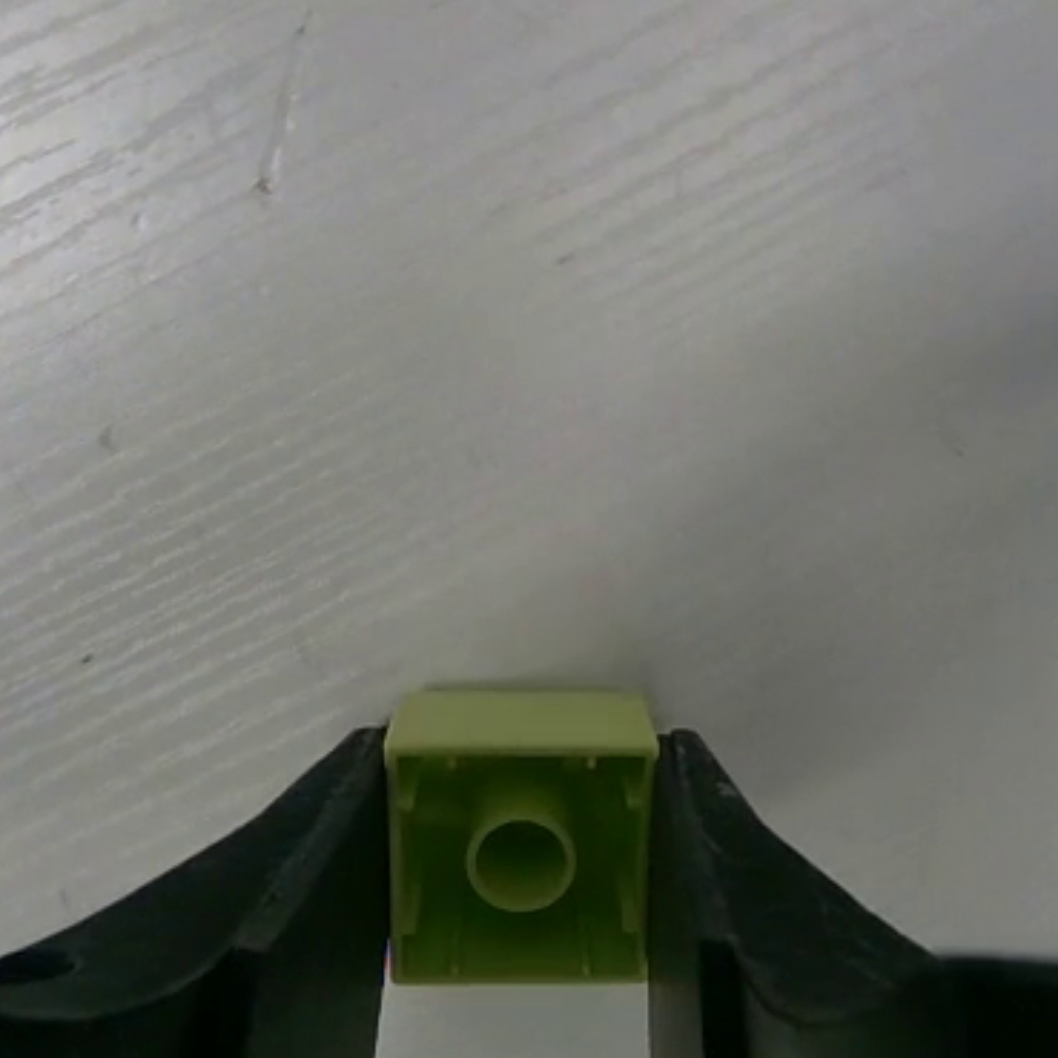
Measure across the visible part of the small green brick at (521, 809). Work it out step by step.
Actual size ≈ 3.5 cm
Opposite edges: (521, 692), (521, 982)
Size in pixels = 982 - 692 = 290 px
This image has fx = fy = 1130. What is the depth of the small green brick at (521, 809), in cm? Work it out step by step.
Distance from the camera = focal length * actual size / size in pixels = 1130 * 3.5 / 290 = 13.6 cm
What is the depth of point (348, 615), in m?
0.143
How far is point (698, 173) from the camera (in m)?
0.132
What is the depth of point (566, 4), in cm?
12.6
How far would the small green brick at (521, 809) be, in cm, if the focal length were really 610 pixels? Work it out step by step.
Distance from the camera = focal length * actual size / size in pixels = 610 * 3.5 / 290 = 7.4 cm
